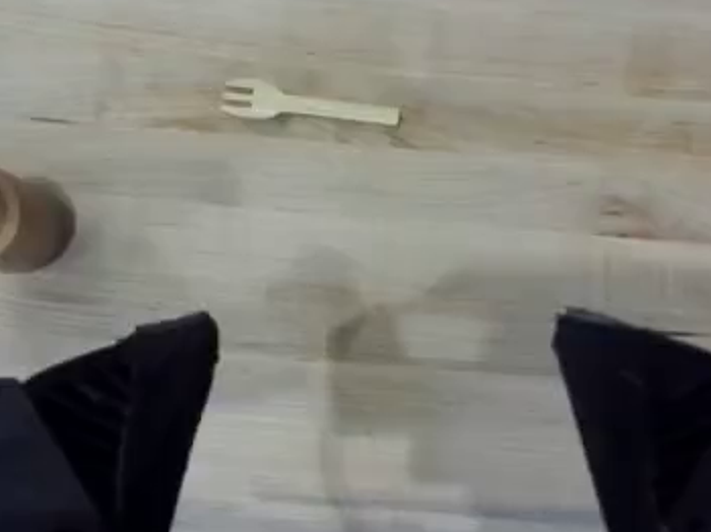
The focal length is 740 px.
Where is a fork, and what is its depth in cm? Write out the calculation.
Position in the image: (256, 100)
Edges: (222, 98), (366, 104)
Size in the image = sqrt((366 - 222)^2 + (104 - 98)^2) = 144 px
Real size: about 9.2 cm
Distance = focal length * real size / size in the image = 740 * 9.2 / 144 = 47.3 cm
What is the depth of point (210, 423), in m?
0.464
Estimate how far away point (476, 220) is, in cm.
47.4
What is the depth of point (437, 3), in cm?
48.2
